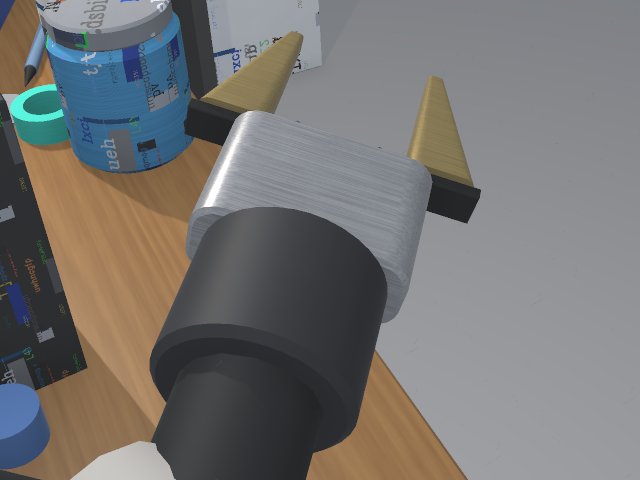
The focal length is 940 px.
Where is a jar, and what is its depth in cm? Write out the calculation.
Pixel: (120, 81)
Opposite edges: (58, 92), (187, 71)
Apparent size = sqrt((187 - 58)^2 + (92 - 71)^2) = 131 px
Actual size: about 8.2 cm
Distance from the camera = focal length * actual size / apparent size = 940 * 8.2 / 131 = 58.8 cm
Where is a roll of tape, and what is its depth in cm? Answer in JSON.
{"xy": [39, 125], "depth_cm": 63.8}
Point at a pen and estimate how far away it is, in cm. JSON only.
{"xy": [35, 55], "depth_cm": 72.7}
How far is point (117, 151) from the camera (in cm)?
59.9
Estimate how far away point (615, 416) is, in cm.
149.2
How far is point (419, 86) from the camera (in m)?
2.287
